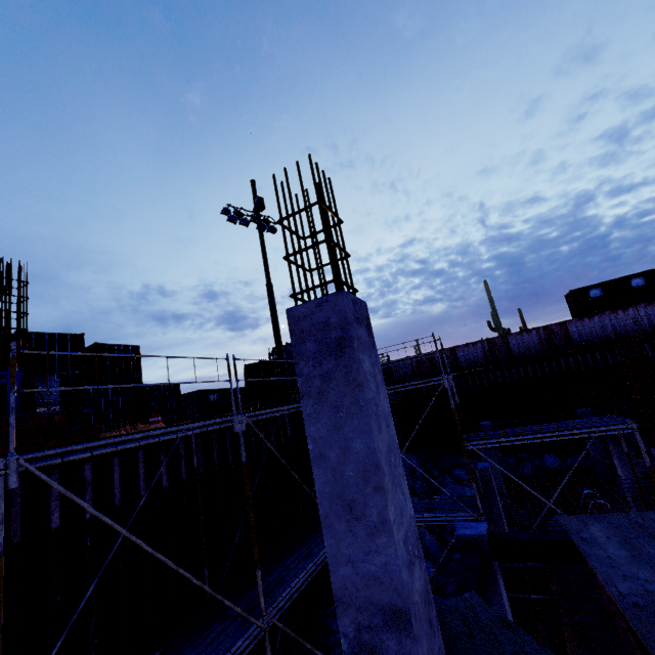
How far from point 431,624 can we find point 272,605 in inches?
225

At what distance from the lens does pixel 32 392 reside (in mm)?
9266

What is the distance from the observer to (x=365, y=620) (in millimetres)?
2449

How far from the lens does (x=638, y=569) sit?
4.80m

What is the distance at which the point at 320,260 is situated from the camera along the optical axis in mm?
3566

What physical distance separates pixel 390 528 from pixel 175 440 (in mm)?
6657

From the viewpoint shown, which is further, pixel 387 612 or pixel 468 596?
pixel 468 596

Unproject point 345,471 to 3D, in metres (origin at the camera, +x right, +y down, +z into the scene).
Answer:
(0.14, 1.16, 2.65)

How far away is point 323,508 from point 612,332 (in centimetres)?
2884

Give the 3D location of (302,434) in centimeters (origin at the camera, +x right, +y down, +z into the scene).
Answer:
(-94, 403, 1234)

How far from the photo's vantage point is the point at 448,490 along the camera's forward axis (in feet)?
60.5

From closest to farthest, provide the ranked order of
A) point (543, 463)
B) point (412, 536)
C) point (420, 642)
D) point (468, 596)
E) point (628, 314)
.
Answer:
point (420, 642) → point (412, 536) → point (468, 596) → point (543, 463) → point (628, 314)

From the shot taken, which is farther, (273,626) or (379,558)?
(273,626)

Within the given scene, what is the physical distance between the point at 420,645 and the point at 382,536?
0.73 m

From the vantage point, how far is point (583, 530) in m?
6.12

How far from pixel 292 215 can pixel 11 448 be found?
4.30 meters

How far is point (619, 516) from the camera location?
20.9ft

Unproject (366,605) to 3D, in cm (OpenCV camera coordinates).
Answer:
(30, 209, 246)

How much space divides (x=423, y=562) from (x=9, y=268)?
1326 cm

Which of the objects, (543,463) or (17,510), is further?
(543,463)

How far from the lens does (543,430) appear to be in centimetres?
917

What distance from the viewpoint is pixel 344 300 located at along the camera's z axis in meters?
2.82

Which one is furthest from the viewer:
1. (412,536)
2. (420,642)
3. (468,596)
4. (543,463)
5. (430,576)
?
(543,463)
